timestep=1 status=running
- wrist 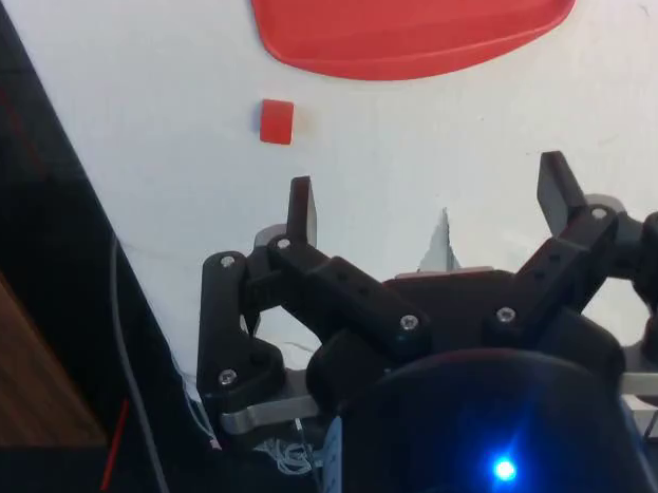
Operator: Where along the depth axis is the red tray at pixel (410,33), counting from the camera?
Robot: 54.9 centimetres
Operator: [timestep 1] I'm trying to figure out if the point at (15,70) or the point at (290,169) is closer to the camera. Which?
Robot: the point at (290,169)
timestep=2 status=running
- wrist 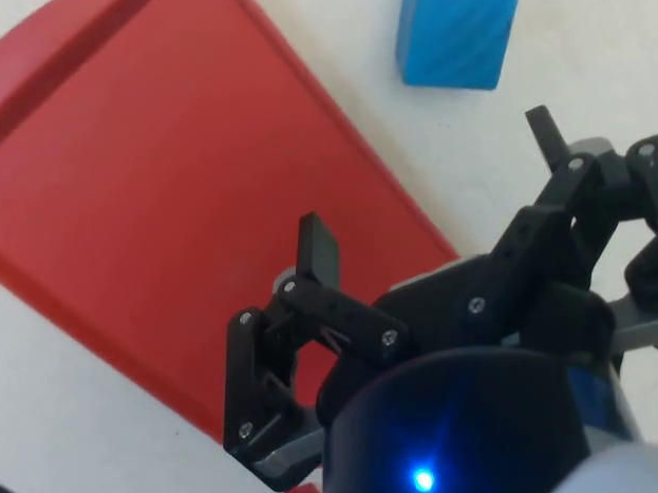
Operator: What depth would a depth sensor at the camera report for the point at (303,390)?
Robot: 52.6 centimetres
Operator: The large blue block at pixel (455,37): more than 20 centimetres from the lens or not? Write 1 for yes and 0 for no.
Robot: 1
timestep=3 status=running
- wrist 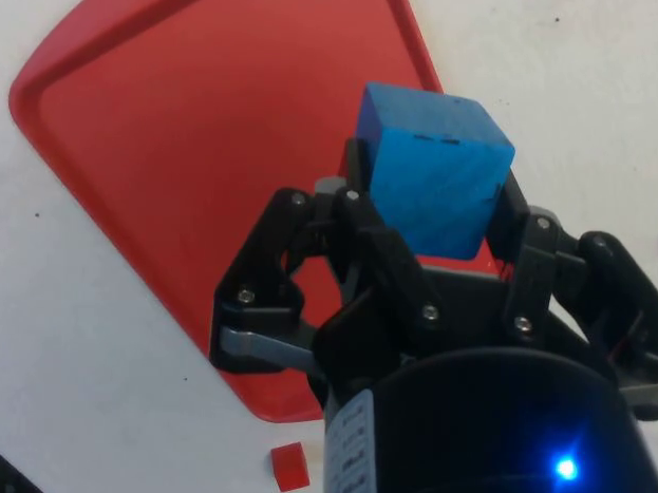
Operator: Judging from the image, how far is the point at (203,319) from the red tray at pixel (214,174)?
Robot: 12.8 centimetres
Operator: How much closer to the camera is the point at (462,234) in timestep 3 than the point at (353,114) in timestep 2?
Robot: 18.2 centimetres
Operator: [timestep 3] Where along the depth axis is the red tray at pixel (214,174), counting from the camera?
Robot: 46.9 centimetres
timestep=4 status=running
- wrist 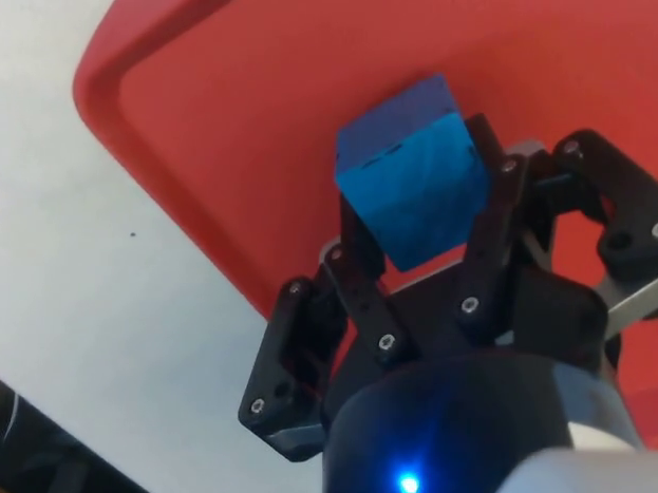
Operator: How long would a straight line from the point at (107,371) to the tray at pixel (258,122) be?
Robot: 21.8 centimetres
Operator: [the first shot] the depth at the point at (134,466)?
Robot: 126.2 centimetres
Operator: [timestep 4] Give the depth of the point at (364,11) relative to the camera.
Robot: 26.6 centimetres
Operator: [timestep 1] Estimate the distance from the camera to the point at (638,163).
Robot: 65.2 centimetres
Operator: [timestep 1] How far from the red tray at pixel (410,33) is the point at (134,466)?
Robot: 104.0 centimetres
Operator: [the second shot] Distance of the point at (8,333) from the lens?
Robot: 48.9 centimetres
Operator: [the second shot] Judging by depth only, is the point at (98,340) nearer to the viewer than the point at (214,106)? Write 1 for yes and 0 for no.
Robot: 0
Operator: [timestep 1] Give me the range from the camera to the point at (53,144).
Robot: 162.6 centimetres
